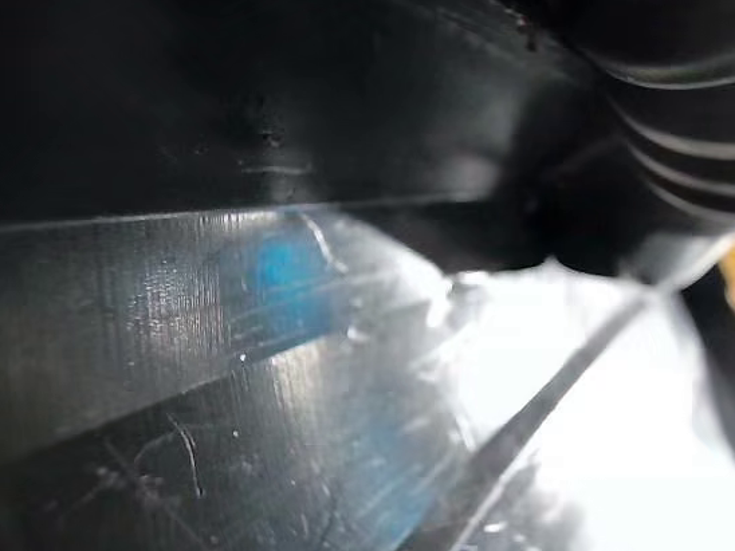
Relative to the camera, the spot at pixel (117, 296) sits at a depth of 2.6 inches.
Relative to the camera, the spot at pixel (138, 388) sits at a depth of 2.5 inches.
Relative to the camera, the spot at pixel (335, 516) sits at a depth of 3.1 inches.
Relative to the camera, the spot at pixel (290, 534) sits at a depth of 2.8 inches.
Relative to the camera, the spot at pixel (315, 300) sits at a depth of 3.4 inches.
